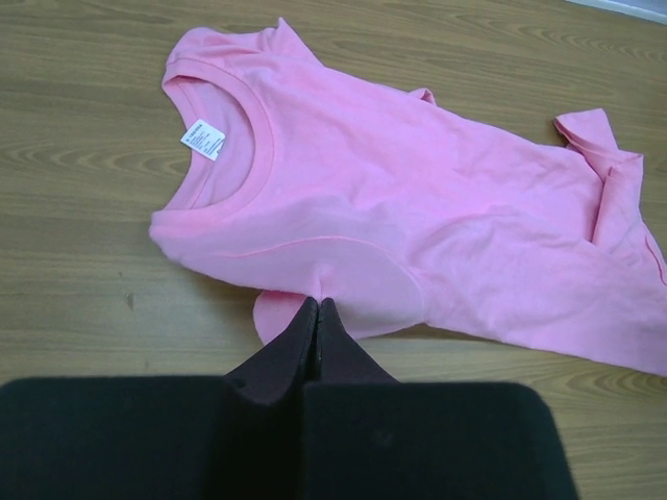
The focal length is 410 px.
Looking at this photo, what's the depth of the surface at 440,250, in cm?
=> 39.9 centimetres.
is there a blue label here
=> no
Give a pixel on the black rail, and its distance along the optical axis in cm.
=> I don't see a black rail.
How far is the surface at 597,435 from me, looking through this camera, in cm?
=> The depth is 42.5 centimetres.
